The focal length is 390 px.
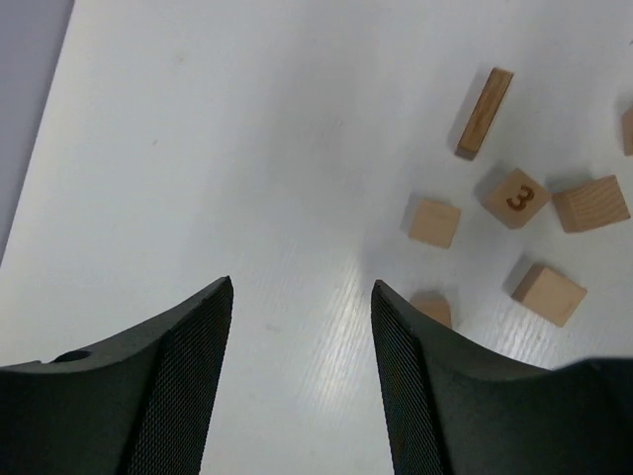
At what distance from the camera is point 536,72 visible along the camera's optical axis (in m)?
0.285

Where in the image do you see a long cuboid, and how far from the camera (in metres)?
[485, 112], 0.267 metres

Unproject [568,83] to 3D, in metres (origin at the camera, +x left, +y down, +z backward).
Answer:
(-0.185, -0.114, -0.280)

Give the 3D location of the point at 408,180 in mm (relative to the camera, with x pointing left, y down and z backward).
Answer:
(-75, -47, -309)

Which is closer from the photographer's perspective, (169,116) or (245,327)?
(245,327)

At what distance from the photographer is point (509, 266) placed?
0.945 ft

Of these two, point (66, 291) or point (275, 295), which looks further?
point (66, 291)

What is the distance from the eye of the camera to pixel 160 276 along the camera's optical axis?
368mm

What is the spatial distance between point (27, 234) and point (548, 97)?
1.674 feet

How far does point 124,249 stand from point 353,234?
229 mm

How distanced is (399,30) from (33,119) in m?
0.377

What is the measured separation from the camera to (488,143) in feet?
0.963

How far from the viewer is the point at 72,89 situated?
400 millimetres

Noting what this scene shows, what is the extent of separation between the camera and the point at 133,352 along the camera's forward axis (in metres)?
0.076

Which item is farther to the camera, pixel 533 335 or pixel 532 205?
pixel 533 335

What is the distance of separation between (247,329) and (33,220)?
272 mm

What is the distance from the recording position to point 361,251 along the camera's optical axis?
318 millimetres

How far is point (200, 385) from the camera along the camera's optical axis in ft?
0.364
